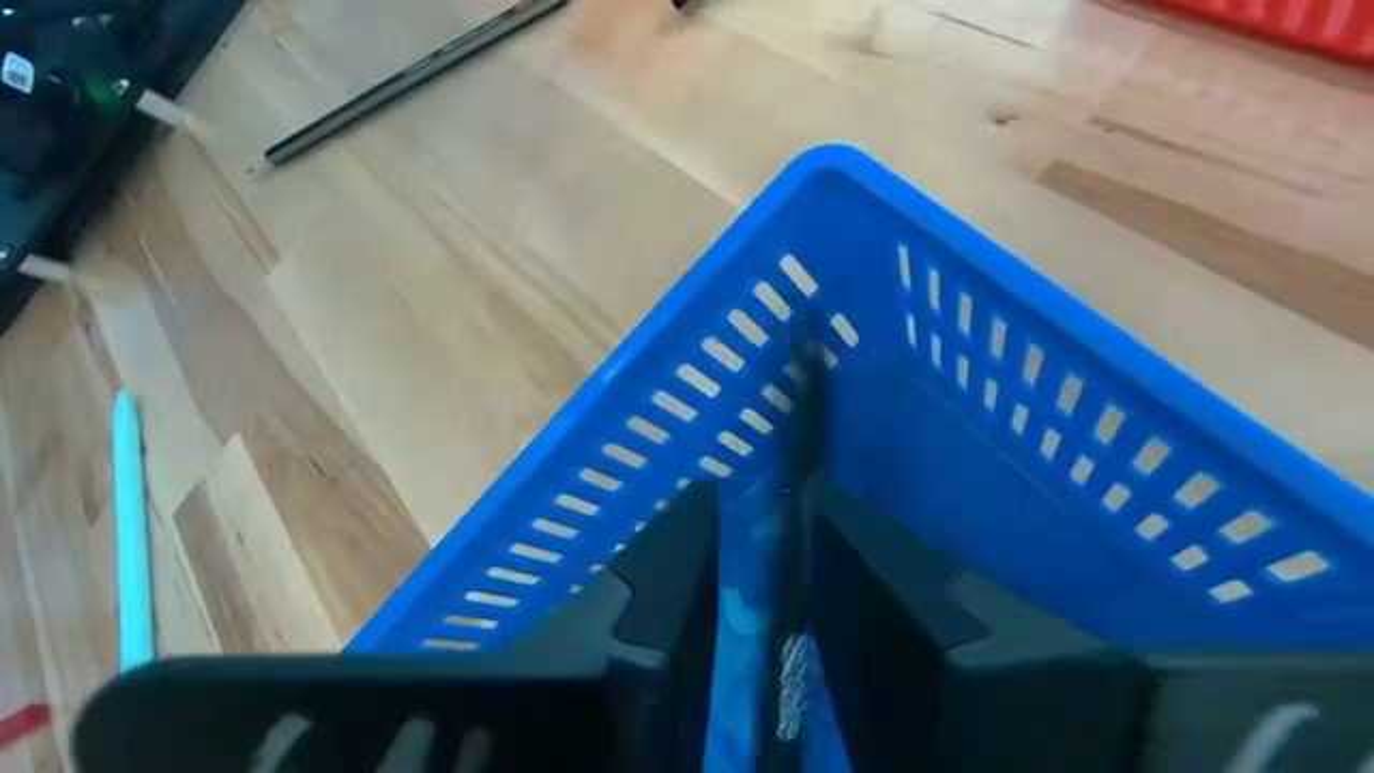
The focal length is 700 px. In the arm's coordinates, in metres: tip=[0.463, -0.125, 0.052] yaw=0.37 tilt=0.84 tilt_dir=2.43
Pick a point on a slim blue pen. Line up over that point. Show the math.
Slim blue pen: at (778, 645)
Spot straight below the gripper: (855, 546)
Error right in the picture ≈ -0.017 m
Error up in the picture ≈ -0.020 m
Picture right, in the arm's axes = (cos(yaw), sin(yaw)) = (cos(0.37), sin(0.37)) = (0.932, 0.362)
Picture up, in the arm's axes = (-sin(yaw), cos(yaw)) = (-0.362, 0.932)
Move = error right · picture right + error up · picture up = -0.017 · (0.932, 0.362) + (-0.020) · (-0.362, 0.932) = (-0.009, -0.025) m
Goal = tip + move = (0.463, -0.125) + (-0.009, -0.025) = (0.454, -0.150) m
Length of the move = √((-0.009)² + (-0.025)²) = 0.027 m
Lined up already (within 0.02 m)? 0.027 ≥ 0.02, so no
